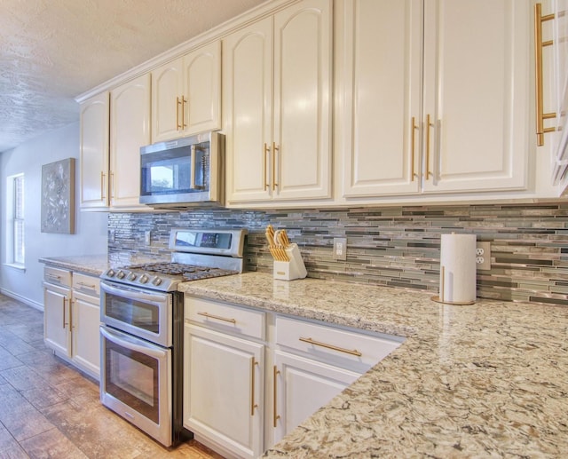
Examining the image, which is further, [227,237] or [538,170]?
[227,237]

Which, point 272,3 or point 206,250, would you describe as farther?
point 206,250

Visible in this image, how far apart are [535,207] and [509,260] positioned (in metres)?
0.24

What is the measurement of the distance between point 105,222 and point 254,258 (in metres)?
2.28

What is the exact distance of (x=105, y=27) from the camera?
2.01 metres

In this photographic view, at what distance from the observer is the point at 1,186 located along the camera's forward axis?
5625mm

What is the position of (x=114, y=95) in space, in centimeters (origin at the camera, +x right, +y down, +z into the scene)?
(-134, -106, 273)

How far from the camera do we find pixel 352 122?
1552 mm

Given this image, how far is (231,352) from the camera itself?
1608 mm

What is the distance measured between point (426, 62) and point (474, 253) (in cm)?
79

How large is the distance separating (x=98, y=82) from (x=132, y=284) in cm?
183

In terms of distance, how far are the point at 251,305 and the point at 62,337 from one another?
7.19 ft

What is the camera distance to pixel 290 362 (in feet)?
4.62

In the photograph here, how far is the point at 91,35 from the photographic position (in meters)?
2.09

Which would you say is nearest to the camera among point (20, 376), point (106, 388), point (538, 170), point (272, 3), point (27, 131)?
point (538, 170)

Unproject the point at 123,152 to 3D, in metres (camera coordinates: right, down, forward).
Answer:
(-1.24, -0.60, 2.67)

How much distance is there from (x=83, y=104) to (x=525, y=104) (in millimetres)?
3306

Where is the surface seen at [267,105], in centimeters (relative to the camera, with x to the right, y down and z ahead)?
(-9, -66, 183)

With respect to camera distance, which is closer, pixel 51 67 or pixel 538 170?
pixel 538 170

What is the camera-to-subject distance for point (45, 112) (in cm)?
360

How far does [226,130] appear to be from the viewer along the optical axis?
2029 mm

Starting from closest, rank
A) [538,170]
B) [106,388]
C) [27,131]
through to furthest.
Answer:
[538,170]
[106,388]
[27,131]

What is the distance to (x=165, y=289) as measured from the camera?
1777 mm
